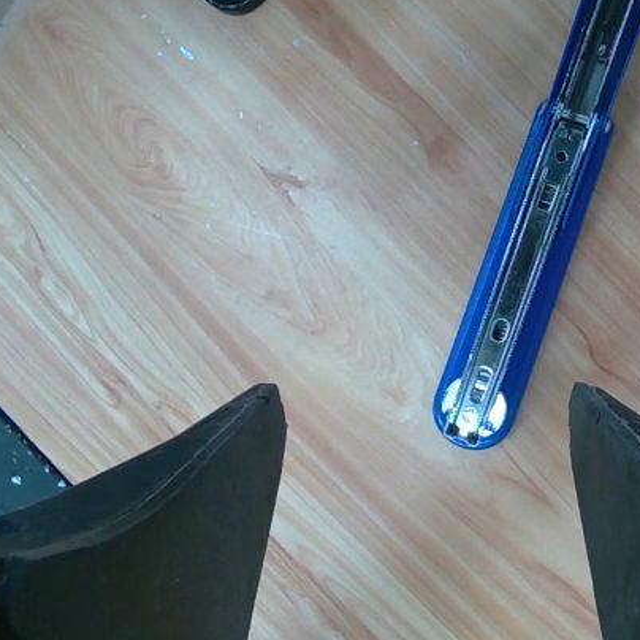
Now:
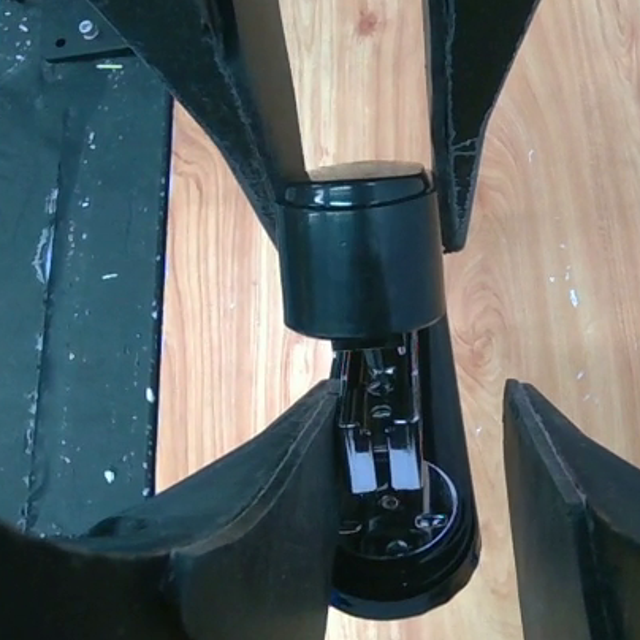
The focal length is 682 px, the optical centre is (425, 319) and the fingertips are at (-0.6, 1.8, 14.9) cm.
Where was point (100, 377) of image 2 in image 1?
out of view
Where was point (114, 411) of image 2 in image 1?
out of view
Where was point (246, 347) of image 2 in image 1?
[11, 313]
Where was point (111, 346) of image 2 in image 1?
out of view
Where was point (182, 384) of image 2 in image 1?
out of view
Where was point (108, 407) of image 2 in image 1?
out of view
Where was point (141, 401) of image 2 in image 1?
out of view
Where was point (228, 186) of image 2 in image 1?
out of view
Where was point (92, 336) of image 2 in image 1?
out of view
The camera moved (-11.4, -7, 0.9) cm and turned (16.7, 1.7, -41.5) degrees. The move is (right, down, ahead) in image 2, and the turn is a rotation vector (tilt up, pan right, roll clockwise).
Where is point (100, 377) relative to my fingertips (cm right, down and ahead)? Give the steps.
Match in image 1: out of view, so can't triangulate
Depth ≈ 35.0 cm
Right of the camera = (x - centre x) · depth / focal length = (100 - 425) · 35.0 / 682 = -16.7 cm
Down from the camera = (y - centre y) · depth / focal length = (377 - 319) · 35.0 / 682 = 3.0 cm
Offset = (right, down, depth) - fingertips = (-16.7, 3.0, 35.0) - (-0.6, 1.8, 14.9) = (-16.1, 1.2, 20.1) cm
If I closed now, would that point be between the fingertips? no
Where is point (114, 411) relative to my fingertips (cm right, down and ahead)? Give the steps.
Match in image 1: out of view, so can't triangulate
Depth ≈ 34.5 cm
Right of the camera = (x - centre x) · depth / focal length = (114 - 425) · 34.5 / 682 = -15.7 cm
Down from the camera = (y - centre y) · depth / focal length = (411 - 319) · 34.5 / 682 = 4.7 cm
Offset = (right, down, depth) - fingertips = (-15.7, 4.7, 34.5) - (-0.6, 1.8, 14.9) = (-15.1, 2.9, 19.6) cm
If I closed now, would that point be between the fingertips? no
